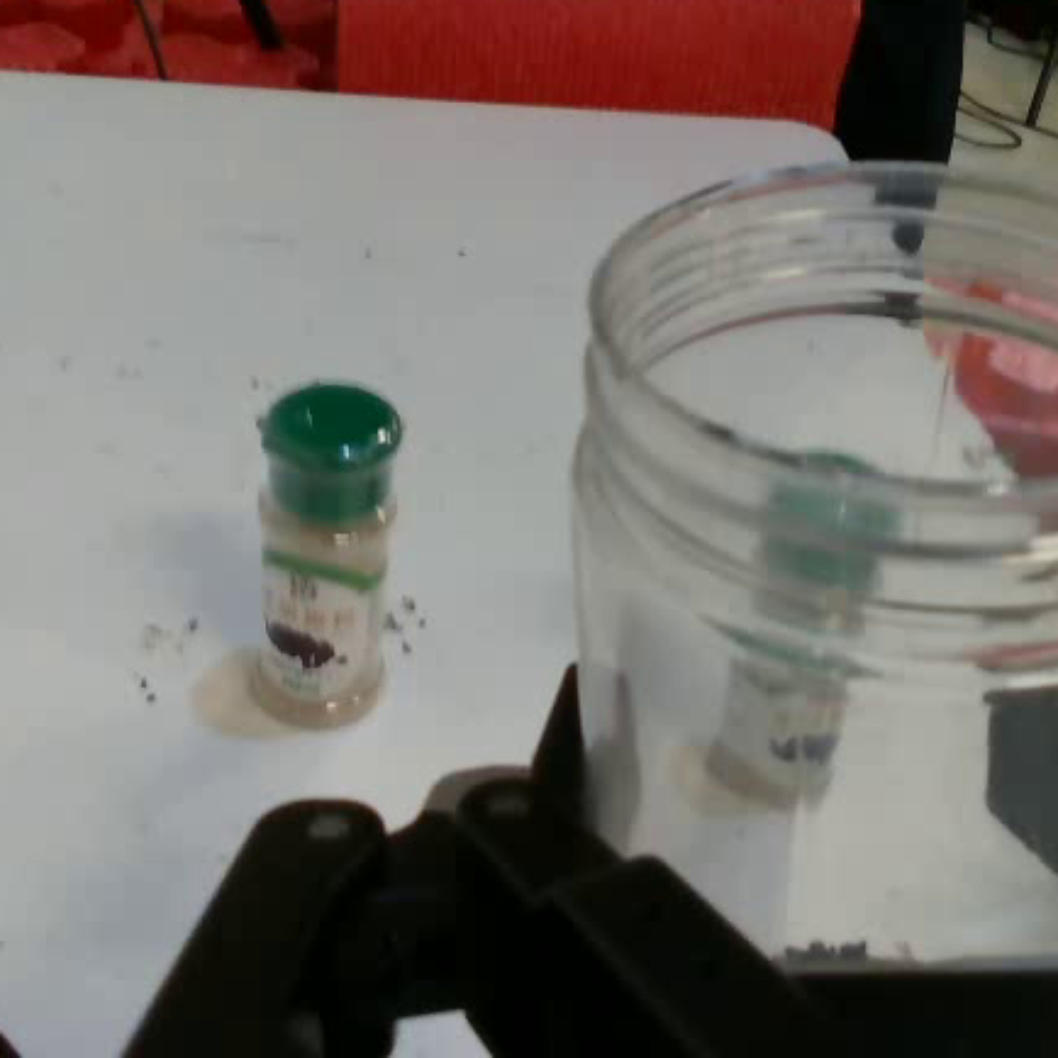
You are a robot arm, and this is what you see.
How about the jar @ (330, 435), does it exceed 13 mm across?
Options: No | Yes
Yes

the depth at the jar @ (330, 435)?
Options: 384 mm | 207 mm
384 mm

